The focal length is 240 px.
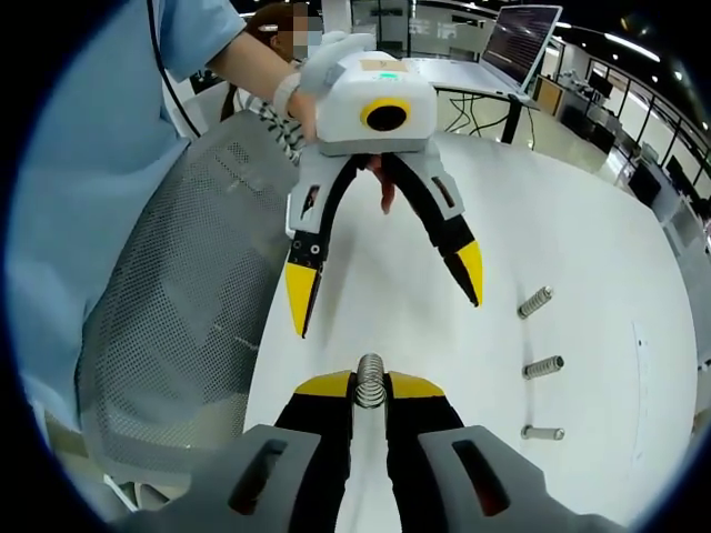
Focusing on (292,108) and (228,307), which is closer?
(292,108)

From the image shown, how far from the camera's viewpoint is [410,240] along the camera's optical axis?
0.290 metres

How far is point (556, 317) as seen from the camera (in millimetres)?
221

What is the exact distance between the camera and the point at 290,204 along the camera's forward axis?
0.490 feet

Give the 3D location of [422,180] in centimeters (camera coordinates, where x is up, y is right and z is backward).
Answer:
(6.6, 4.1, -15.9)

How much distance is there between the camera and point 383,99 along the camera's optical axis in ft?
0.324

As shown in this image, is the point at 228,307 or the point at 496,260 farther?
the point at 496,260

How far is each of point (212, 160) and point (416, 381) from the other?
294 mm

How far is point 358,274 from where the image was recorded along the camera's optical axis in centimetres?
26.9

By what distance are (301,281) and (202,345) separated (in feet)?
0.514

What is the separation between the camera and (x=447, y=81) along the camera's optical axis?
0.320m

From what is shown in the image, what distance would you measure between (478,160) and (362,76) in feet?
1.282

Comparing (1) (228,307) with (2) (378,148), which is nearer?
(2) (378,148)

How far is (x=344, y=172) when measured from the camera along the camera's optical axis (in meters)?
0.159

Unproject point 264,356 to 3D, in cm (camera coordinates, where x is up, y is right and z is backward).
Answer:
(-9.2, -10.7, -22.3)

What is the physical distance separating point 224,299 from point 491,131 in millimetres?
930

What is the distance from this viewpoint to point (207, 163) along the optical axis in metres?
0.207
